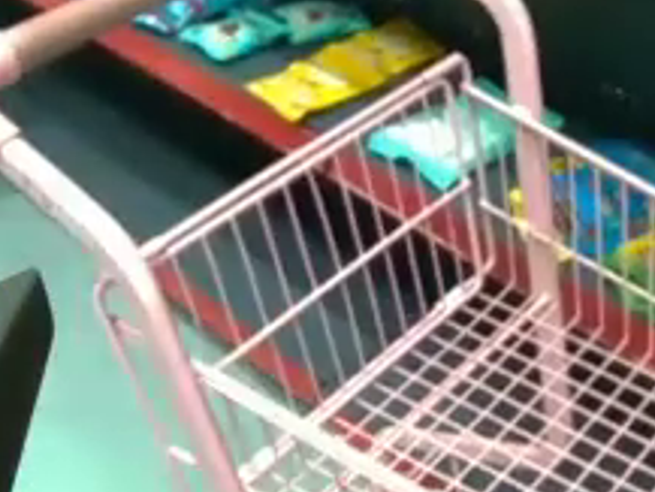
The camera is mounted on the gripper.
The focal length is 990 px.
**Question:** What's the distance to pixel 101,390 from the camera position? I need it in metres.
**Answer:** Roughly 1.600 m

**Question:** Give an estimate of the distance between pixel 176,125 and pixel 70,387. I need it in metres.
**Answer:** Roughly 0.713 m

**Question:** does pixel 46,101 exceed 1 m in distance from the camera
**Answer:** Yep

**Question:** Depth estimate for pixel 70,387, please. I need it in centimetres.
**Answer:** Roughly 161.2 cm

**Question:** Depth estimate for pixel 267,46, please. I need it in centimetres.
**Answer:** Roughly 141.2 cm

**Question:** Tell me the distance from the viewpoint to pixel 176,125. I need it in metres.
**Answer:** Roughly 2.130 m

